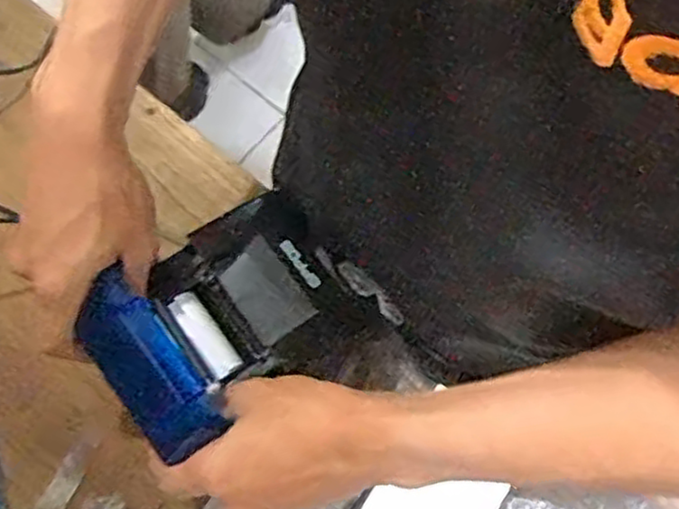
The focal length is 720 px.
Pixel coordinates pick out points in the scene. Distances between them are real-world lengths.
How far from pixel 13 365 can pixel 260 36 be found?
38.30 inches

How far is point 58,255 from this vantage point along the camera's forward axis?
374 mm

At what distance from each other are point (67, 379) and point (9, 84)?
0.757 ft

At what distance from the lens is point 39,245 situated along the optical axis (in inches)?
14.95

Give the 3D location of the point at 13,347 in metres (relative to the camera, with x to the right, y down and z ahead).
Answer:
(-0.231, 0.066, 0.500)

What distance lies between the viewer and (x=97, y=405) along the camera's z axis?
490mm

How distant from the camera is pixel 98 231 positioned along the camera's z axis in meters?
0.37

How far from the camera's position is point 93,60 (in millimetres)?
355

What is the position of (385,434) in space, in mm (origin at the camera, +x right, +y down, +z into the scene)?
(22, 88, 349)

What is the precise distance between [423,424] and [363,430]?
3.2 cm

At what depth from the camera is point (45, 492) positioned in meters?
0.47

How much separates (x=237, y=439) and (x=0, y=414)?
0.21m

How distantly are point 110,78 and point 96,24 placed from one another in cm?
2.6

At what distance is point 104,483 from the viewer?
47.3 cm

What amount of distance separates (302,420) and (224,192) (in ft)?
0.76

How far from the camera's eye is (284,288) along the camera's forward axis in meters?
0.44

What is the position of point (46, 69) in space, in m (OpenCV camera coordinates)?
(-0.150, -0.094, 0.366)

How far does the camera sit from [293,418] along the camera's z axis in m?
0.37
